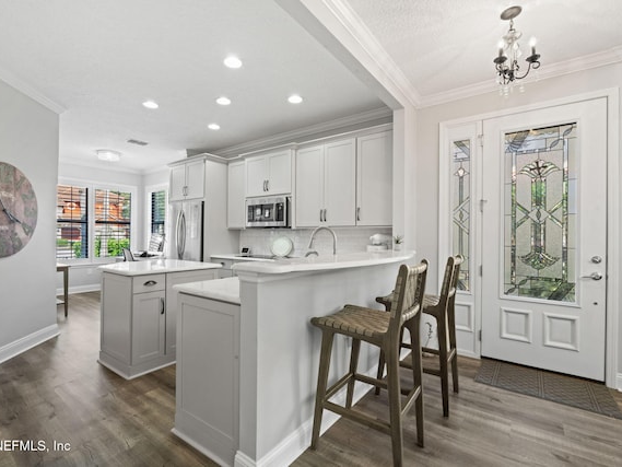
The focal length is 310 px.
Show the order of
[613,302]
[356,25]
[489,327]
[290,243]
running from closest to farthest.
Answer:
[356,25] → [613,302] → [489,327] → [290,243]

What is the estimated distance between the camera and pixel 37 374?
2.61m

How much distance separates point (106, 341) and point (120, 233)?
5.10 m

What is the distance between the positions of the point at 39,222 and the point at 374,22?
4.00 m

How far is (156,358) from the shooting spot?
109 inches

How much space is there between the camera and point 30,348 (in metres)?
3.21

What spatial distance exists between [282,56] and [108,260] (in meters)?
6.39

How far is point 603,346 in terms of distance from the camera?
2.61m

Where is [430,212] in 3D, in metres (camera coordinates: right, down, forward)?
(1.26, -0.22, 3.35)

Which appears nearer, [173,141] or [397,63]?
[397,63]

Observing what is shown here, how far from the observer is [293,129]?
4.54m

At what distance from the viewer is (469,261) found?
3.17 meters

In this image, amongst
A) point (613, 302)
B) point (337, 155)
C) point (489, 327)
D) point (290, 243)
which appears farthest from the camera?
point (290, 243)

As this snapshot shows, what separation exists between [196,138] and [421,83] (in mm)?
3441

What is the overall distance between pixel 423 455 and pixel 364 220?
2.42 m

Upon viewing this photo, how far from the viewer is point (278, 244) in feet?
15.5

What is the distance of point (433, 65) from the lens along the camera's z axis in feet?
9.03

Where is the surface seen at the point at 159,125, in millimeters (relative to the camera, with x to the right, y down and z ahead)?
(-2140, -1522, 4305)

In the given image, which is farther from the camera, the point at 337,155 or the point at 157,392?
the point at 337,155

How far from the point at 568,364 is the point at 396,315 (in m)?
2.33

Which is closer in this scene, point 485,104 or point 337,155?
point 485,104

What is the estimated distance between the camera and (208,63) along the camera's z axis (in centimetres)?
276

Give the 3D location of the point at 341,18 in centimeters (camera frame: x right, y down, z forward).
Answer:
(20, -141, 205)
